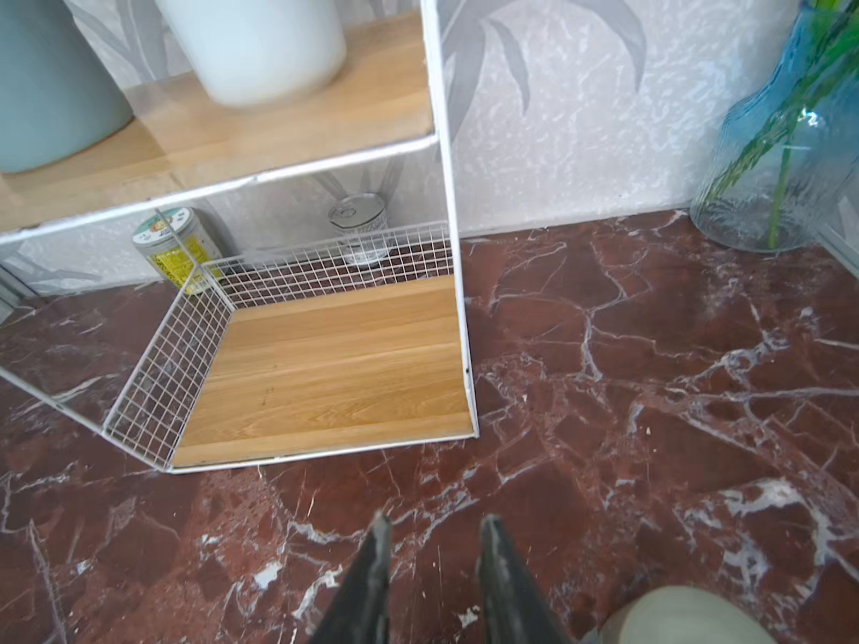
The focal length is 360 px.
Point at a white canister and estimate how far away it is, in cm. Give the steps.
Location: (265, 50)
Opposite edges: (186, 53), (345, 53)
Span in the image = 345 − 186 = 159 px
Actual span ≈ 7.2 cm
Depth = focal length × actual span / span in the image = 360 × 7.2 / 159 = 16.3 cm
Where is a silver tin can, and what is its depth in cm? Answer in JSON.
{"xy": [358, 213], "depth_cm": 47.1}
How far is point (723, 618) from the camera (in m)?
0.166
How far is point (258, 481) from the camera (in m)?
0.334
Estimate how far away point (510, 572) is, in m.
0.073
